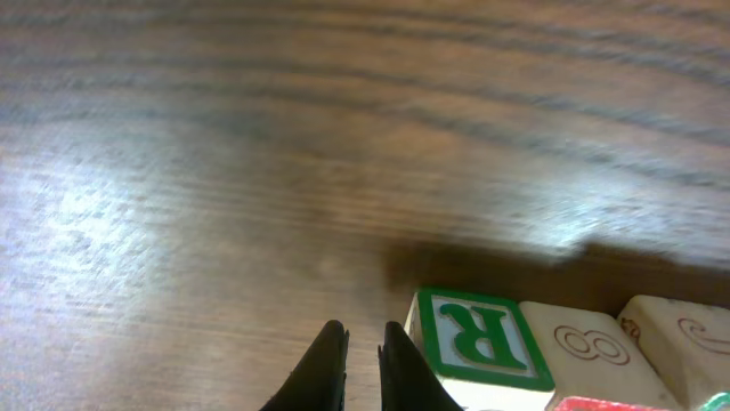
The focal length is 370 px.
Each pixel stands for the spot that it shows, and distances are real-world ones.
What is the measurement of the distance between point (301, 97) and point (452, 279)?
0.06 m

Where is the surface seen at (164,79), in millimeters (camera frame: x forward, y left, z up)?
(83, 44, 28)

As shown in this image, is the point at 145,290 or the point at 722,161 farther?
the point at 145,290

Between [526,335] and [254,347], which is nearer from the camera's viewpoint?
[526,335]

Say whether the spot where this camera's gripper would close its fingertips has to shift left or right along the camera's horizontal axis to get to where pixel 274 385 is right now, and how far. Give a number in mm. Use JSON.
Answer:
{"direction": "left", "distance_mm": 31}

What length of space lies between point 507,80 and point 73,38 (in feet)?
0.31

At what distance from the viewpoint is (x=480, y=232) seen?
98mm

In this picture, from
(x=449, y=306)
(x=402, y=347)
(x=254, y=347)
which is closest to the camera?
(x=402, y=347)

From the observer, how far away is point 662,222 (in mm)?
94

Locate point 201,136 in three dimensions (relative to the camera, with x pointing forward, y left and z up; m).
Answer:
(0.089, 0.039, 0.016)

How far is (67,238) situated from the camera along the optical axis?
104mm

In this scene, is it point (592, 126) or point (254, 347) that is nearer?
point (592, 126)

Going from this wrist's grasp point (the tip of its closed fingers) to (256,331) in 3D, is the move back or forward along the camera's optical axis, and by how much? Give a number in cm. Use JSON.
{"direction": "forward", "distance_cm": 2.3}

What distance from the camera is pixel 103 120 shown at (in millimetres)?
88

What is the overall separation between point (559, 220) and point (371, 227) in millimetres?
49

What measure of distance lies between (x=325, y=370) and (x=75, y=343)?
0.355 ft

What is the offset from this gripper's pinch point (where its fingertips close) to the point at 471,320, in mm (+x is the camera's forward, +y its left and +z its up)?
(3, -29, 4)

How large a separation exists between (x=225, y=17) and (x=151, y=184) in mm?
47

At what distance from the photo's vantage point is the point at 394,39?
0.254 feet

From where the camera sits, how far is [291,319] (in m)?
0.12

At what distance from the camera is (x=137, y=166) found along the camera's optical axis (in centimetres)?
9.3

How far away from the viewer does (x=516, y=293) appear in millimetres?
106

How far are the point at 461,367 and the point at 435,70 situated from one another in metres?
0.07

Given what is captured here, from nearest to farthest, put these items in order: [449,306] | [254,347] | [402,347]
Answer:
[402,347]
[449,306]
[254,347]

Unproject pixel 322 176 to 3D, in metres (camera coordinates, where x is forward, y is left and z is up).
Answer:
(0.092, 0.010, 0.007)

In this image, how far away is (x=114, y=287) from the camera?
0.367 feet

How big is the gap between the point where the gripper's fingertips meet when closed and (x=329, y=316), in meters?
0.02
